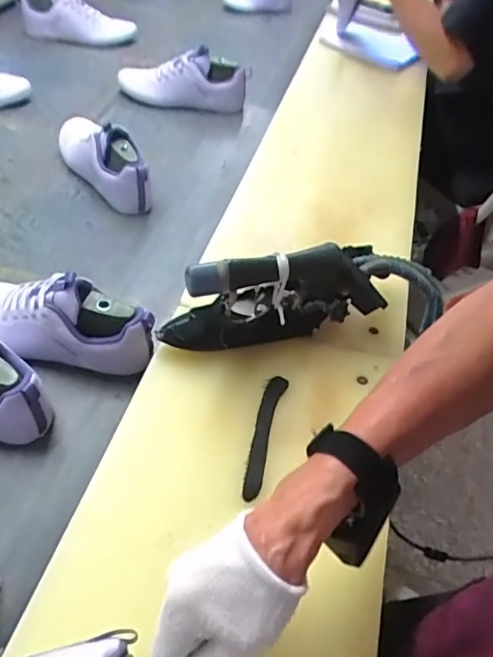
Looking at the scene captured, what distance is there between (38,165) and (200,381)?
58.3 centimetres

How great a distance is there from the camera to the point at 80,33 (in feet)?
4.525

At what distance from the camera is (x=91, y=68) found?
1.163m

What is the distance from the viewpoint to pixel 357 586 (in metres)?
0.398

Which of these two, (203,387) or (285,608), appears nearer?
(285,608)

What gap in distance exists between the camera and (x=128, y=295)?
70.1cm

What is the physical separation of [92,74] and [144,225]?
1.858 ft

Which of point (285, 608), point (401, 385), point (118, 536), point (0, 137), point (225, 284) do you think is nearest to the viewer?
point (285, 608)

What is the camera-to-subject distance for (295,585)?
0.999ft

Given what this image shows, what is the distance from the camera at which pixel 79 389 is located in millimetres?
594

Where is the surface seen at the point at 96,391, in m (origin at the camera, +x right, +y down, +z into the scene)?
(-0.176, 0.074, 0.593)

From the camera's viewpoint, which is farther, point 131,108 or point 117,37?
point 117,37

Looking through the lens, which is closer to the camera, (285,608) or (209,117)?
(285,608)

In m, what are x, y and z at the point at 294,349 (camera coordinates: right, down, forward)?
(0.054, 0.024, 0.571)

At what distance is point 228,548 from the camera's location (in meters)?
0.319

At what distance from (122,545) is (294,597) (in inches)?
7.16

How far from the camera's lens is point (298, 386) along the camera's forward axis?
1.791 feet

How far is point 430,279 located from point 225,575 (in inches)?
17.10

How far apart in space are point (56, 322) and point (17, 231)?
28.4 cm

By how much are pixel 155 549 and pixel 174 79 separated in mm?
951

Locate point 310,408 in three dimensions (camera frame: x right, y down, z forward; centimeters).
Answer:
(6.7, 8.4, 53.4)

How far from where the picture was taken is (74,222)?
79.4 centimetres

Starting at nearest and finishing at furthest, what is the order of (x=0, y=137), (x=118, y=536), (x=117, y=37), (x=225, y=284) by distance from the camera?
(x=118, y=536) < (x=225, y=284) < (x=0, y=137) < (x=117, y=37)
